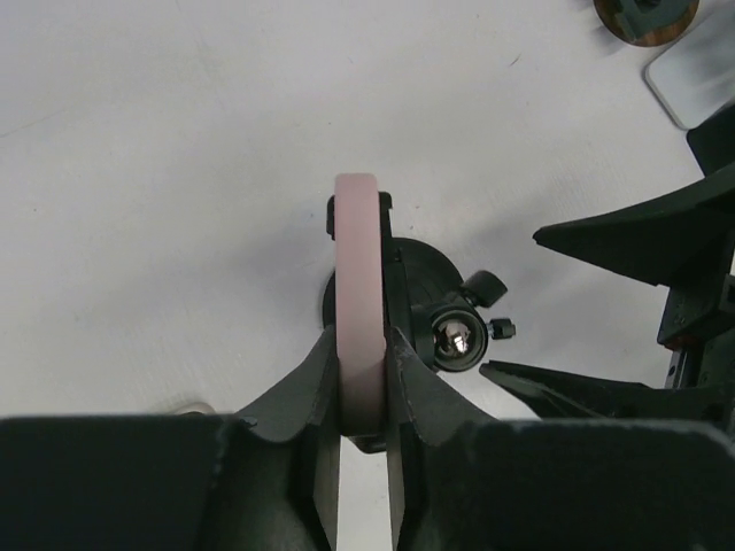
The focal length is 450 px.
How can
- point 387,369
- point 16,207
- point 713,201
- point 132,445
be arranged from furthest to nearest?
1. point 16,207
2. point 713,201
3. point 387,369
4. point 132,445

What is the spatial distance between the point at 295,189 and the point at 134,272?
132 mm

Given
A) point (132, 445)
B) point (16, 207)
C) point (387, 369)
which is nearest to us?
point (132, 445)

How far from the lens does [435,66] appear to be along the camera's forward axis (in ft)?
1.157

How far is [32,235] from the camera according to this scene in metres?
0.319

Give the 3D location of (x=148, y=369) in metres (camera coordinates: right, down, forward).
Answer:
(-0.163, 0.063, 0.328)

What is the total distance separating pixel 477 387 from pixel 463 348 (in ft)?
0.644

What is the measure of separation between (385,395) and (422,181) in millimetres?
262

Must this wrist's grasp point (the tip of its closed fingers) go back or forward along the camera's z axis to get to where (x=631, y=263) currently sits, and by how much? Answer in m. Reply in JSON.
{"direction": "forward", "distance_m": 0.102}

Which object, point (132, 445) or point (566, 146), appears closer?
point (132, 445)

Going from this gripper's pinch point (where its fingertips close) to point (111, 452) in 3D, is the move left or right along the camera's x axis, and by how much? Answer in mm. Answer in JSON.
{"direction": "left", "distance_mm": 17}

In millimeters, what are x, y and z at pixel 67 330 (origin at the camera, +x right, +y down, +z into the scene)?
(-219, 34, 321)

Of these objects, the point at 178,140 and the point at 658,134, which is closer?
the point at 178,140

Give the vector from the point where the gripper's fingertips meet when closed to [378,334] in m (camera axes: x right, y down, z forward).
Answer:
(0.004, -0.004, -0.032)

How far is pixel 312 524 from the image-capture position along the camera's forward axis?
6.9 centimetres

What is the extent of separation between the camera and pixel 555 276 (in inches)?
14.35

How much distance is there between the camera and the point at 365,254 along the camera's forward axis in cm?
12.3

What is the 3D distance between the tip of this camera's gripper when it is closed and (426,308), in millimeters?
37

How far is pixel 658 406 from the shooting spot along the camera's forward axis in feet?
0.539

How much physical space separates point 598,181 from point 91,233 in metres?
0.396

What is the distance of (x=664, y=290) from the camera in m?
0.376

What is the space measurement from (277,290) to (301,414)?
10.59 inches

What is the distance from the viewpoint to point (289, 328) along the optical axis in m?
0.340

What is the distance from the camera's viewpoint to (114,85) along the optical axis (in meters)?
0.324

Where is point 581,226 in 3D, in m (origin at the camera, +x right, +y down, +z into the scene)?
(0.116, -0.031, 0.246)

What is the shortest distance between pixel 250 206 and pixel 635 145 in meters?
0.318

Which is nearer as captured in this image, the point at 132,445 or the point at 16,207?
the point at 132,445
